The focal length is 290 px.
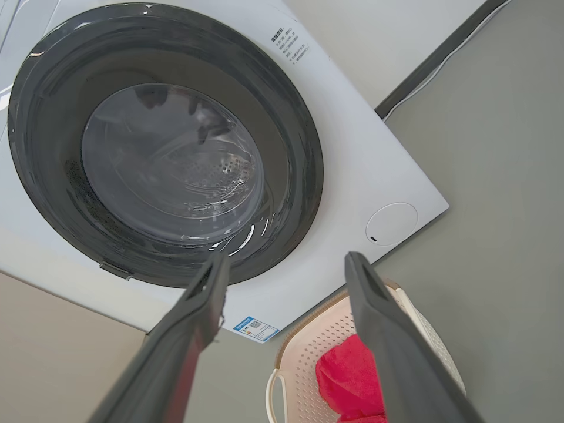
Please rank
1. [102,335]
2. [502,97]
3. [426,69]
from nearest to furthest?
[502,97] < [426,69] < [102,335]

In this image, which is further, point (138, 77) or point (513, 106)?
point (513, 106)

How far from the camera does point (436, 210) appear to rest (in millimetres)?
549

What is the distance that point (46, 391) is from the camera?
34.71 inches

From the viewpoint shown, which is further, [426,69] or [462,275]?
[426,69]

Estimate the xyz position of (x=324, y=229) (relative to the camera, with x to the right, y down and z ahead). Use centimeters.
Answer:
(8.3, 3.6, 55.3)

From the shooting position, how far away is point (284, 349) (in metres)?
0.527

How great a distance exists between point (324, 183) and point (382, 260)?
26.3cm

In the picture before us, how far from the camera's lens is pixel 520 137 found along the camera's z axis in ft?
1.765

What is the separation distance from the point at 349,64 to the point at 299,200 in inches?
19.94

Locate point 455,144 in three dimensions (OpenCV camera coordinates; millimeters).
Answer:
(394, -151, 649)

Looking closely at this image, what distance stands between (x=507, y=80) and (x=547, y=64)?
0.242 feet

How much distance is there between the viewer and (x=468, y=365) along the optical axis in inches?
16.51

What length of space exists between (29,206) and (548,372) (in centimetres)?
81.6

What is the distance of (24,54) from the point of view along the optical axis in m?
0.364

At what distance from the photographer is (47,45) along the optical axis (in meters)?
0.335

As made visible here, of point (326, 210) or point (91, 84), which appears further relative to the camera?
point (326, 210)

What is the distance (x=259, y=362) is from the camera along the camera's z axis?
766 mm

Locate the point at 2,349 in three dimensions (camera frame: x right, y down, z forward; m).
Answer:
(-0.855, 0.423, 0.843)

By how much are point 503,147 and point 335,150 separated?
1.200ft

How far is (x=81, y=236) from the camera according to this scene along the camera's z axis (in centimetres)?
49.4

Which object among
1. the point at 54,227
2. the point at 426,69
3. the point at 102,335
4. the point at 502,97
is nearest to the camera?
the point at 54,227

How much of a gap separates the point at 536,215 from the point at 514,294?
13.7cm
